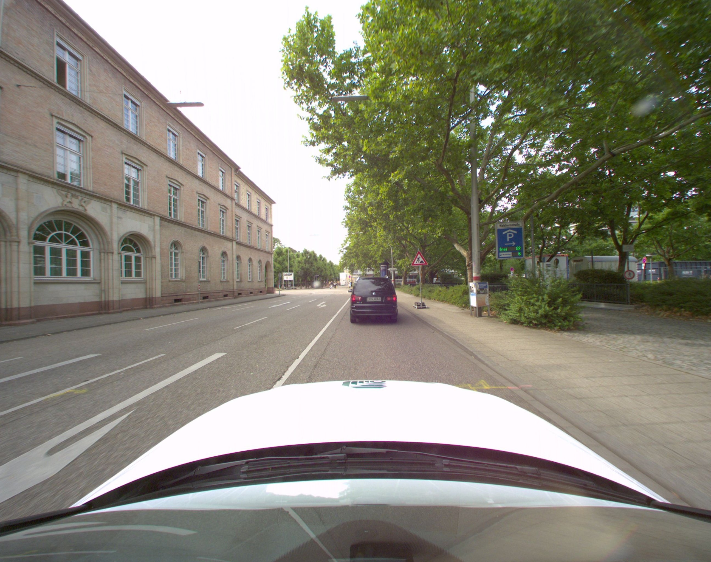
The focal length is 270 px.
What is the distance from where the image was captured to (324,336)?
7363 mm

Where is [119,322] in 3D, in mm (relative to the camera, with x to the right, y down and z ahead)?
(-10237, 1809, 11297)

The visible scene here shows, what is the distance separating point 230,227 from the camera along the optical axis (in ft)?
86.8

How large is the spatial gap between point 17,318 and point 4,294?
94 centimetres

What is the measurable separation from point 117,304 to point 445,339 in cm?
1670

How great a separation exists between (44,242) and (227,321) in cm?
887

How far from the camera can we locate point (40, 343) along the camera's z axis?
7182 millimetres

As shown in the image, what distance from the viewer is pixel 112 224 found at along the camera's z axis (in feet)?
45.6

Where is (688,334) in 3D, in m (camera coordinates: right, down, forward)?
(7.82, 1.30, 6.35)

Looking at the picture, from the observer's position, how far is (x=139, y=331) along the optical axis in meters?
8.40

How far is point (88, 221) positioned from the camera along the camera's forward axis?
42.3 ft

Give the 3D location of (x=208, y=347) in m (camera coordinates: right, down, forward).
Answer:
(-3.54, 1.57, 6.19)

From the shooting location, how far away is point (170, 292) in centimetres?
1809

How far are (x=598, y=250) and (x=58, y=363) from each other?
54.1m

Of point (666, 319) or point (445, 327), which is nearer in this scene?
point (445, 327)

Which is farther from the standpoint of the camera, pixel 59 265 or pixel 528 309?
pixel 59 265

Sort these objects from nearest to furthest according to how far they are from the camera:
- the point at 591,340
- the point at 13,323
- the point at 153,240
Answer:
the point at 591,340 < the point at 13,323 < the point at 153,240

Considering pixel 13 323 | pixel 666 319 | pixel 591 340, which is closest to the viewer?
pixel 591 340

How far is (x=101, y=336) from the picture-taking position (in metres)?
7.86

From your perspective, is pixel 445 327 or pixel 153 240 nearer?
pixel 445 327

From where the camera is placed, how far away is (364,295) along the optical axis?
8983 mm

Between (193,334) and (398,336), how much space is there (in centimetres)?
607

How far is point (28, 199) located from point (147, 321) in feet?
20.9
